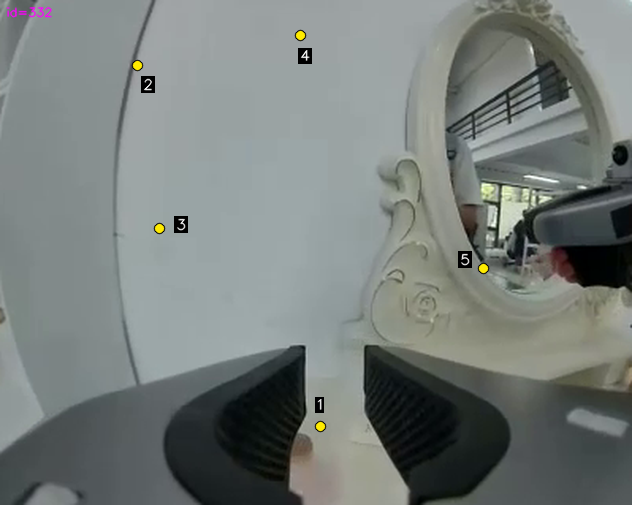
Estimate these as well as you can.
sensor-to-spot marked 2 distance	351 mm
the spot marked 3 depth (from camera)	403 mm
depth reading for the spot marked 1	449 mm
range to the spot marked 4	329 mm
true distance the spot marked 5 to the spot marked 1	448 mm
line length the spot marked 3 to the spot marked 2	354 mm
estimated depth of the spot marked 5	339 mm
